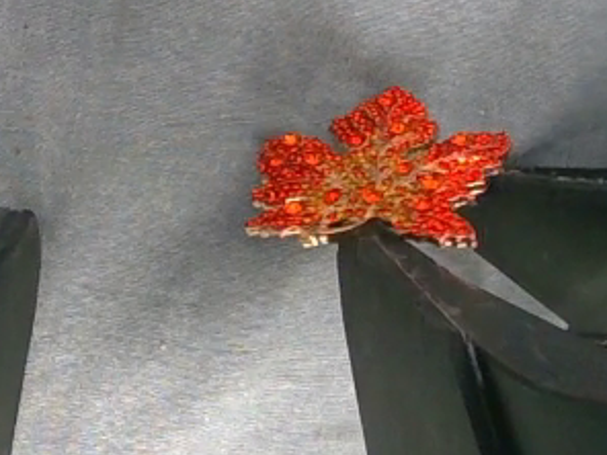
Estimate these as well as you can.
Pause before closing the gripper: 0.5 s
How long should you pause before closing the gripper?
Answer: You should pause for 0.5 s.
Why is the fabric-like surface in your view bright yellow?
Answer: It isn't yellow; the surface is grey.
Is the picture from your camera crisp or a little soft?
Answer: It is a little soft and grainy, though the main shapes are still easy to make out.
Straight-line distance, the red-orange brooch located at (378, 173) to the point at (46, 121)? Report lengths in centimeters. A rough figure will do. Reply in plain English.
Answer: My estimate is 6 cm.
From this vantage point, how far off is the red-orange brooch located at (378, 173)? Report lengths in centimeters. A rough figure will do. Reply in plain English.
Answer: That's 15 cm.
What depth would a depth sensor at the camera report for the point at (165, 152)? Report lengths in centimeters. A rough figure will do. Reply in plain English.
Answer: Approximately 15 cm.
nearer the camera? the point at (509, 238) or the point at (534, 355)
Reply in plain English.
Answer: the point at (534, 355)
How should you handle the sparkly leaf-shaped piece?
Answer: Hold it gently by its outer edges so you don't knock off any of the small stones or beads.
